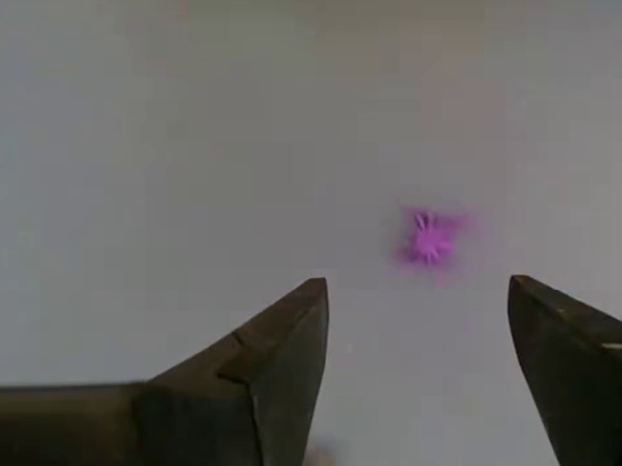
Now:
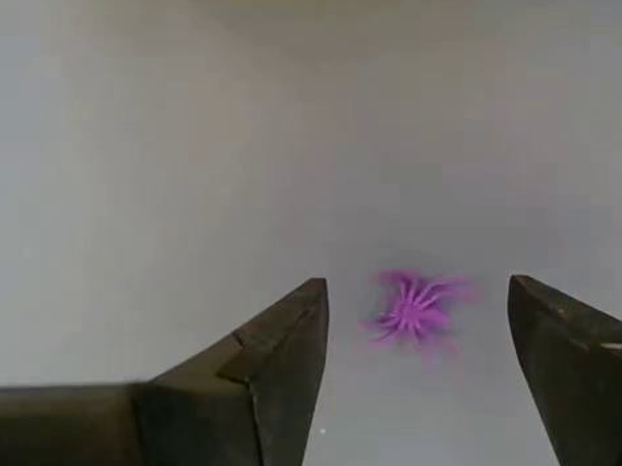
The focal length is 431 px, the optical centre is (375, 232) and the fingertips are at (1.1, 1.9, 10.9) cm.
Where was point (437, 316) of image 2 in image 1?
[452, 247]
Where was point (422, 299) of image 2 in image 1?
[439, 231]
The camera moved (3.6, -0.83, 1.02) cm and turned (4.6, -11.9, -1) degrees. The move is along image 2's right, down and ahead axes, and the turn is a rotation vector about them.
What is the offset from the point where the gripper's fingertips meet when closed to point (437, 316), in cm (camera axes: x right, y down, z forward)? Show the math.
Same point in image 1: (452, 247)
Lens distortion: small
Without the rotation = (452, 247) rotated by (-4.6, 11.9, 1) degrees = (550, 286)
Shift in x = 550 - 437 = 113 px
Pixels from centre = 550 - 375 = 175 px
Depth = (focal length × move right - pixels from centre × move ahead) / shift = (431 × 3.6 - 175 × 1.02) / 113 = (1551.6 - 178.5) / 113 = 1373.1 / 113 = 12.2 cm
Right of the camera = (x - centre x) × depth / focal length = (437 - 375) × 12.2 / 431 = 1.8 cm
Down from the camera = (y - centre y) × depth / focal length = (316 - 232) × 12.2 / 431 = 2.4 cm
Offset = (right, down, depth) - fingertips = (1.8, 2.4, 12.2) - (1.1, 1.9, 10.9) = (0.7, 0.5, 1.3) cm
Between the fingers? maybe
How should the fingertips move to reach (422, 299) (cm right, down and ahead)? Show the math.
Same point in image 1: (439, 231)
Lens distortion: small
Without the rotation = (439, 231) rotated by (-4.6, 11.9, 1) degrees = (535, 269)
Shift in x = 535 - 422 = 113 px
Pixels from centre = 535 - 375 = 160 px
Depth = (focal length × move right - pixels from centre × move ahead) / shift = (431 × 3.6 - 160 × 1.02) / 113 = (1551.6 - 163.2) / 113 = 1388.4 / 113 = 12.3 cm
Right of the camera = (x - centre x) × depth / focal length = (422 - 375) × 12.3 / 431 = 1.3 cm
Down from the camera = (y - centre y) × depth / focal length = (299 - 232) × 12.3 / 431 = 1.9 cm
Offset = (right, down, depth) - fingertips = (1.3, 1.9, 12.3) - (1.1, 1.9, 10.9) = (0.2, 0.0, 1.4) cm
Between the fingers? maybe
